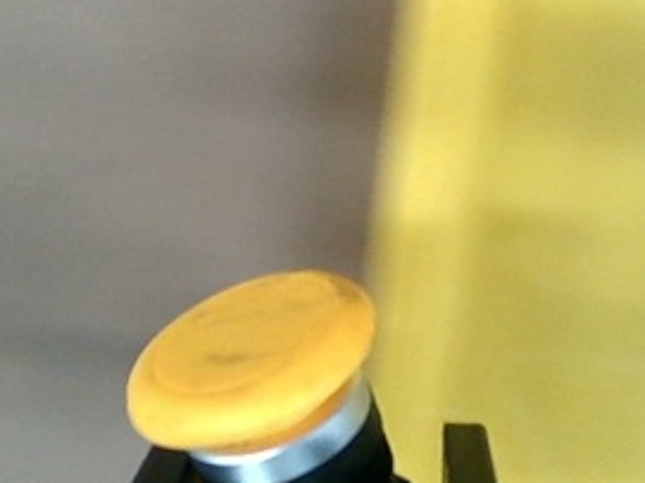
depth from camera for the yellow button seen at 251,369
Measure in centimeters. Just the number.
13.7
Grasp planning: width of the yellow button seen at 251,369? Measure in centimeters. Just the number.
3.9
